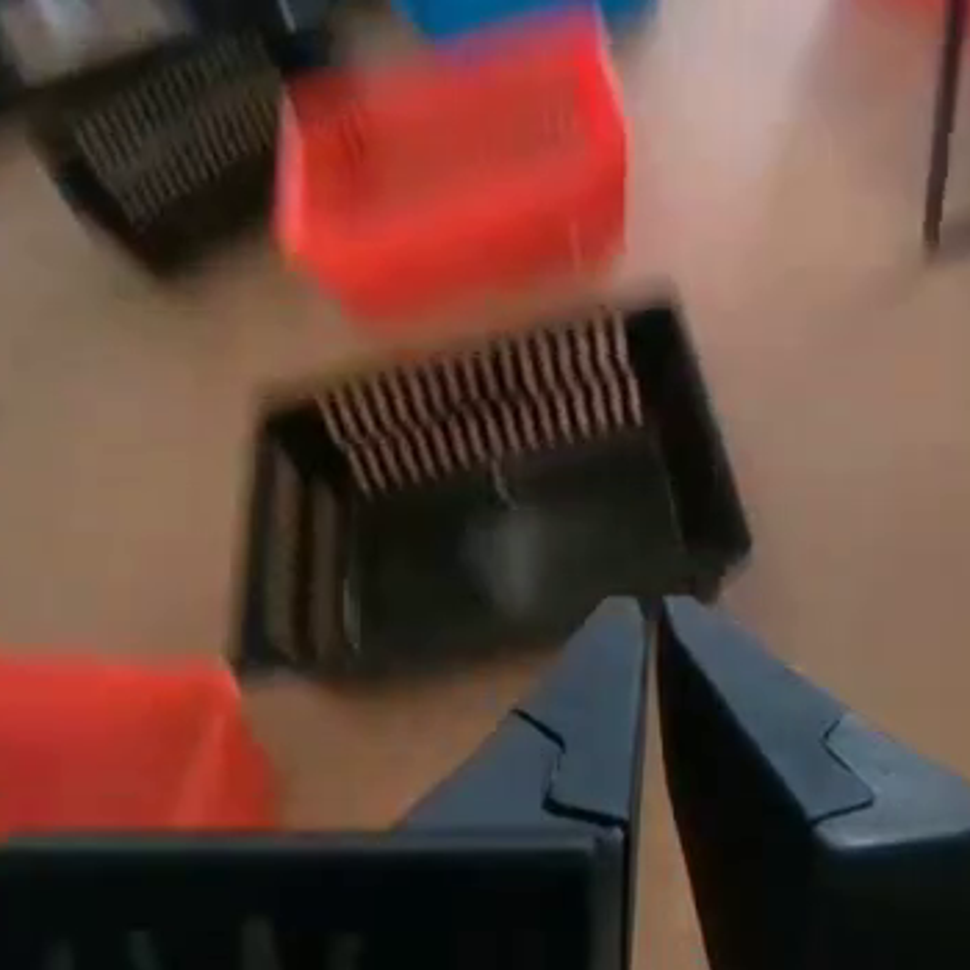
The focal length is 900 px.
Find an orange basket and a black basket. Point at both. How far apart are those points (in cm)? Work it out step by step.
Orange basket: at (433, 148), depth ~ 41.8 cm
Black basket: at (494, 486), depth ~ 32.8 cm
Offset in the image plane ~ 16.3 cm
Depth offset = 41.8 - 32.8 = 9.0 cm
Total distance = sqrt(offset in the image plane**2 + depth offset**2) = sqrt(16.3**2 + 9.0**2) = 18.6 cm
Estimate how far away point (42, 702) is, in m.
0.28
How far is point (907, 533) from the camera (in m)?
0.29
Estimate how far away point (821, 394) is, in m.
0.32
